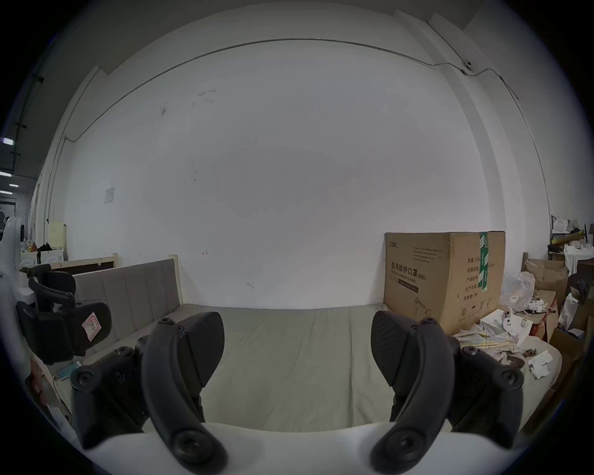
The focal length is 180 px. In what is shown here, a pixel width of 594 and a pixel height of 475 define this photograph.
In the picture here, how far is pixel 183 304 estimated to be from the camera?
1.10m

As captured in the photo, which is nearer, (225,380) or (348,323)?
(225,380)

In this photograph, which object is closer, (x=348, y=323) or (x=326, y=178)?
(x=348, y=323)

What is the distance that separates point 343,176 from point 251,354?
1132 millimetres

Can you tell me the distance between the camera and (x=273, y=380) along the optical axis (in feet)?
1.52

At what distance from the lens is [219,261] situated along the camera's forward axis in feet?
3.70

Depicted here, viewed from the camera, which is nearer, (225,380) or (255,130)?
(225,380)

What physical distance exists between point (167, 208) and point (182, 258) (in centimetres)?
42.0

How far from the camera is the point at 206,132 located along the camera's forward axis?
44.14 inches

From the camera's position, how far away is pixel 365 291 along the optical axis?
3.634 feet

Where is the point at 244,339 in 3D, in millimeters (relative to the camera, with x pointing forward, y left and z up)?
(726, 250, -484)

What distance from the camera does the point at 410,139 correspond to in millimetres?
1049

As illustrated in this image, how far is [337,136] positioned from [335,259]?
0.86 metres

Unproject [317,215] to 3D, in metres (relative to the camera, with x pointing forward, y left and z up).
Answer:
(1.108, -0.134, 0.145)

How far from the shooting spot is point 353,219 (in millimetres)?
1102

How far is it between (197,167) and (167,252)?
27.40 inches

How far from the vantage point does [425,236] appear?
2.207 feet

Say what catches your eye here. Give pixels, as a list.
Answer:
- crumpled cloth [482, 337]
